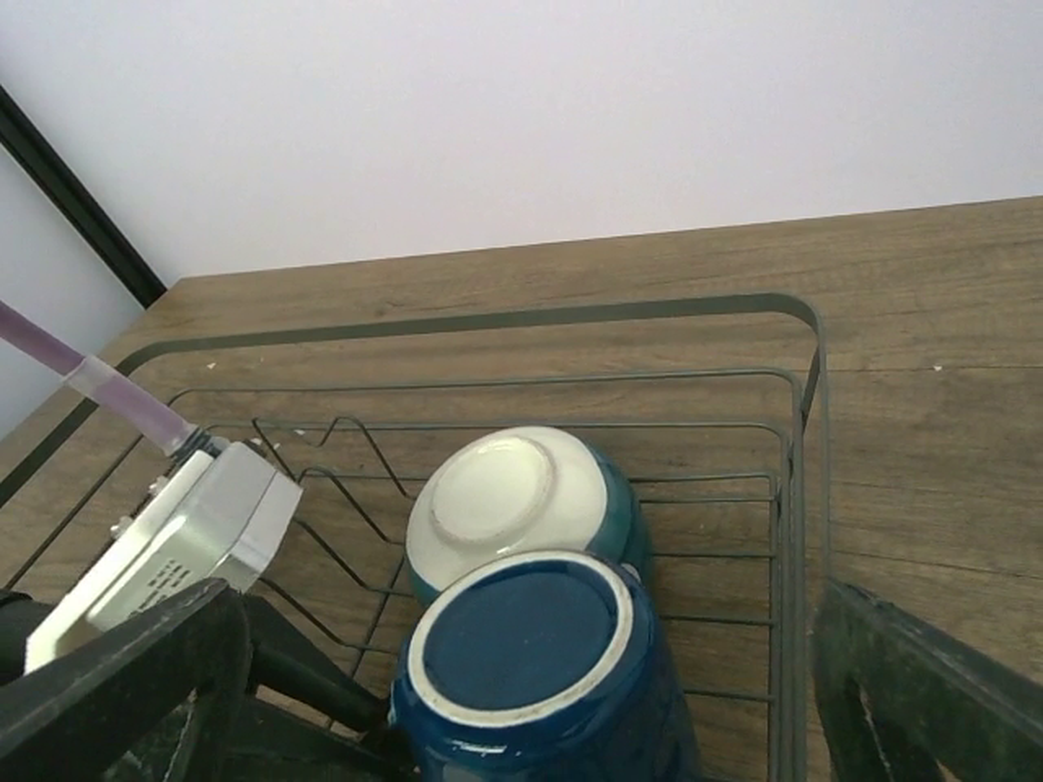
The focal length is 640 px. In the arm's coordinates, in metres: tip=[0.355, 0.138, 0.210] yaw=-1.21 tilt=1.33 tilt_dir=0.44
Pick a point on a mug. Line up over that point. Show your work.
Mug: at (522, 668)
Spot straight below the gripper: below the image
Error right in the image ≈ -0.027 m
Error up in the image ≈ 0.034 m
Image right, in the arm's axes = (cos(yaw), sin(yaw)) = (cos(-1.21), sin(-1.21)) = (0.353, -0.936)
Image up, in the arm's axes = (-sin(yaw), cos(yaw)) = (0.936, 0.353)
Move = error right · image right + error up · image up = -0.027 · (0.353, -0.936) + 0.034 · (0.936, 0.353) = (0.022, 0.037) m
Target = tip + move = (0.355, 0.138) + (0.022, 0.037) = (0.377, 0.175) m
Distance to move = √(0.022² + 0.037²) = 0.043 m
Lined up to begin with (within 0.02 m)? 0.043 ≥ 0.02, so no
